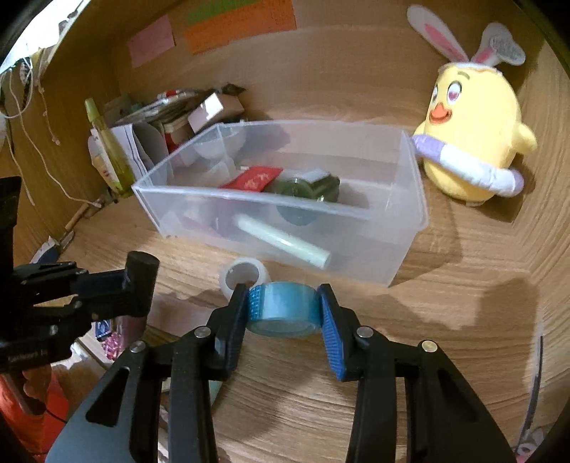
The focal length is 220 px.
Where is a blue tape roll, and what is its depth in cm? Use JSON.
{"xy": [284, 309], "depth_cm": 9.6}
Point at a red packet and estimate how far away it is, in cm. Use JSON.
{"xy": [256, 177], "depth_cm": 27.2}
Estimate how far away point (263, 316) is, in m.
0.096
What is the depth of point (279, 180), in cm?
28.3
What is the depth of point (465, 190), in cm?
17.0
